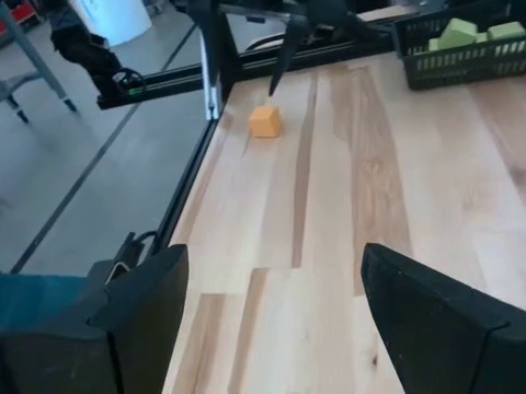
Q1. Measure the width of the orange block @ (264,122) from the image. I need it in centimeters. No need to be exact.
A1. About 4 centimeters

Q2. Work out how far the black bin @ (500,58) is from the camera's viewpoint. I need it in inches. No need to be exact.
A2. About 15 inches

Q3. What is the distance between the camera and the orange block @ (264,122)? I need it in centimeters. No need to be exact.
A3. About 44 centimeters

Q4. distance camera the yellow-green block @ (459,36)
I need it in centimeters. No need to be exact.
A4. About 41 centimeters

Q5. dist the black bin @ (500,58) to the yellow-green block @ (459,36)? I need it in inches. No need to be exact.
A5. About 2 inches

